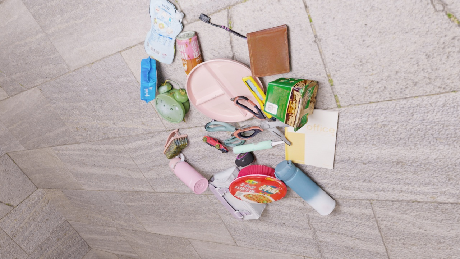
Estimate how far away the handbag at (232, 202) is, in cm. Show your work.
Edge pixels: (219, 171), (256, 219)
Physical span ≈ 22.4 cm
Span in pixels = √((256 − 219)² + (219 − 171)²) = 61 px
Focal length ≈ 330 px
Distance = focal length × physical span / span in pixels = 330 × 22.4 / 61 = 121.2 cm
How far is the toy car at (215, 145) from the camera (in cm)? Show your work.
Edge pixels: (203, 137), (228, 150)
Physical span ≈ 9.7 cm
Span in pixels = √((228 − 203)² + (150 − 137)²) = 28 px
Distance = focal length × physical span / span in pixels = 330 × 9.7 / 28 = 114.3 cm
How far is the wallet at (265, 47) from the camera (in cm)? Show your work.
Edge pixels: (266, 29), (272, 75)
Physical span ≈ 11.6 cm
Span in pixels = √((272 − 266)² + (75 − 29)²) = 46 px
Distance = focal length × physical span / span in pixels = 330 × 11.6 / 46 = 83.2 cm
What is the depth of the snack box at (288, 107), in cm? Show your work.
Edge pixels: (264, 103), (314, 103)
Physical span ≈ 12.9 cm
Span in pixels = 314 − 264 = 50 px
Distance = focal length × physical span / span in pixels = 330 × 12.9 / 50 = 85.1 cm
